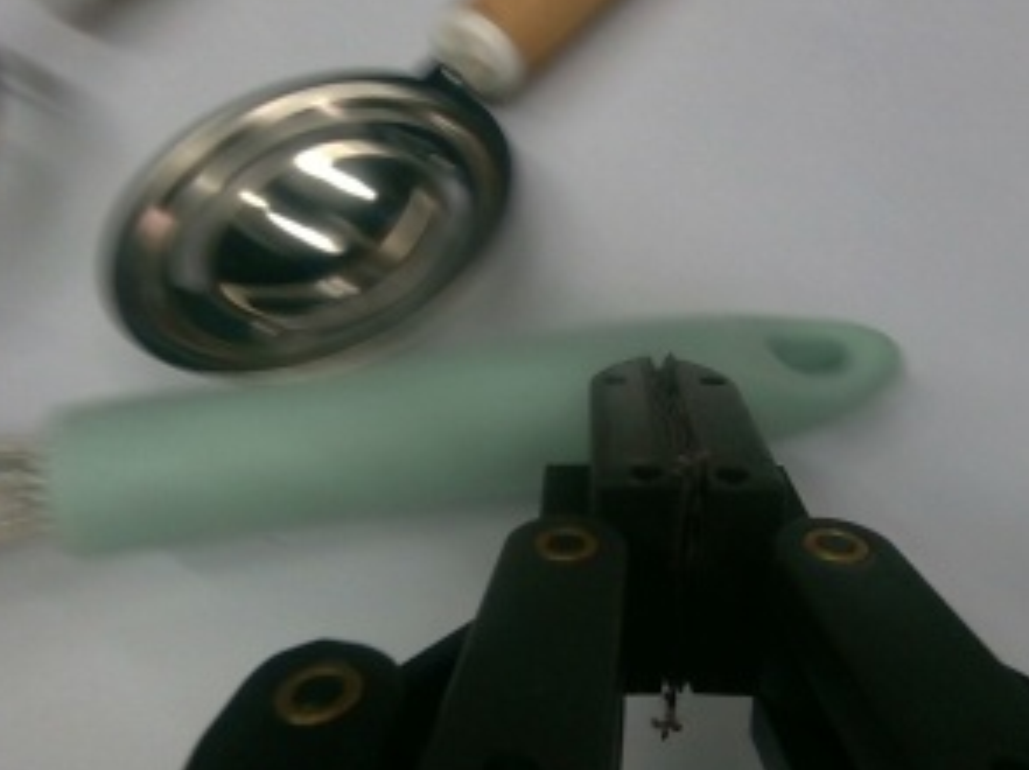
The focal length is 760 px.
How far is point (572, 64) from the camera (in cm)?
16.9
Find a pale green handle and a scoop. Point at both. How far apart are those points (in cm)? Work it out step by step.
Pale green handle: at (435, 432), depth ≈ 12.3 cm
Scoop: at (316, 208), depth ≈ 13.9 cm
Offset in the image plane ≈ 4.7 cm
Depth offset = 13.9 - 12.3 = 1.6 cm
Distance = √(offset in the image plane² + depth offset²) = √(4.7² + 1.6²) = 5.0 cm
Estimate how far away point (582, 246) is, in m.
0.148
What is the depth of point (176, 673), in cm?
11.4
